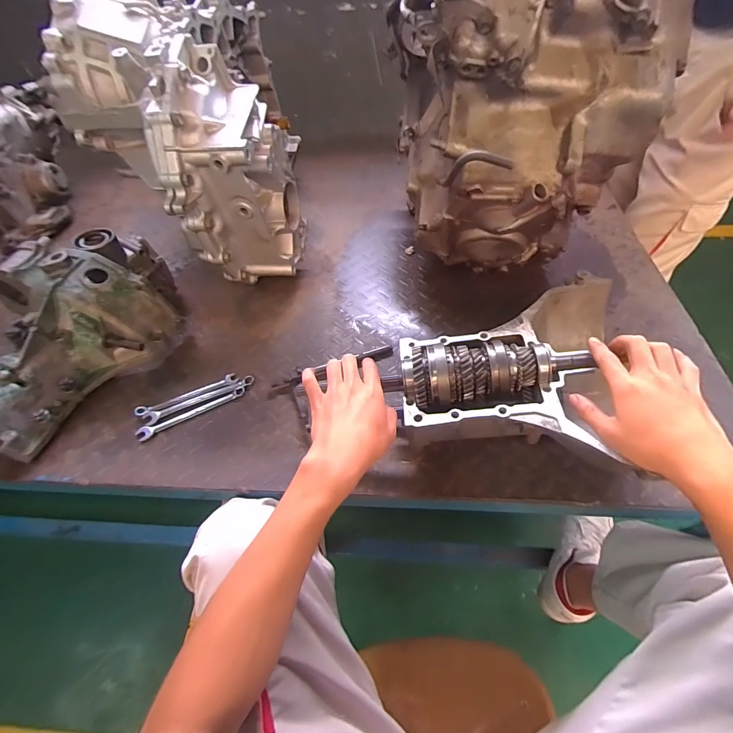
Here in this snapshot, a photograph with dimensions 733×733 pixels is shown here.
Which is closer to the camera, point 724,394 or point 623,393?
point 623,393

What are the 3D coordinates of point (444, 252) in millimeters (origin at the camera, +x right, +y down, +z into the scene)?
(143, -209, 686)

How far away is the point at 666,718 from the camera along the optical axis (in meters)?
0.359

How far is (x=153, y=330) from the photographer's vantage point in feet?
2.085

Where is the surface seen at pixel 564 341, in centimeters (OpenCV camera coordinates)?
(29.6, -3.7, 56.0)

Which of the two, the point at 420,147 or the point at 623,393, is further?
the point at 420,147

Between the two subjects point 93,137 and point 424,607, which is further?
point 424,607

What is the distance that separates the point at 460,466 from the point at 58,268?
0.695 metres

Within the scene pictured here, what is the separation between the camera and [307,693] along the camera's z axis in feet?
1.192

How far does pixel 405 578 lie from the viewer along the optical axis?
100.2 cm

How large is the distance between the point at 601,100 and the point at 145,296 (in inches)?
28.16

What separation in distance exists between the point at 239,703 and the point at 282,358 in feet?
1.475

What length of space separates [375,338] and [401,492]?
0.911 ft

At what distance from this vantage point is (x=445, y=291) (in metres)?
0.726

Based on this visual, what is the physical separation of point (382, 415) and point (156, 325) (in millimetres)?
448

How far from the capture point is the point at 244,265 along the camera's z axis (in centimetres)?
67.6

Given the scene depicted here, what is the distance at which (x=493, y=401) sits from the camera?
47.3 cm

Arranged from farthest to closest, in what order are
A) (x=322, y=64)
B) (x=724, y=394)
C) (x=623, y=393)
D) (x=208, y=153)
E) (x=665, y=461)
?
(x=322, y=64)
(x=724, y=394)
(x=208, y=153)
(x=623, y=393)
(x=665, y=461)

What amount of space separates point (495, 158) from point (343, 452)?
15.28 inches

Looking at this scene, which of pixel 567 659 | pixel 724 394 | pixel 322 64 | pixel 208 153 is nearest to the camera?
pixel 208 153

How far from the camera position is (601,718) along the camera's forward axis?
1.320 ft

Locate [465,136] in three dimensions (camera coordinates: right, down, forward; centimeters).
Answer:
(13.9, -32.2, 52.4)

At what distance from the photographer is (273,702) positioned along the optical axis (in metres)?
0.345
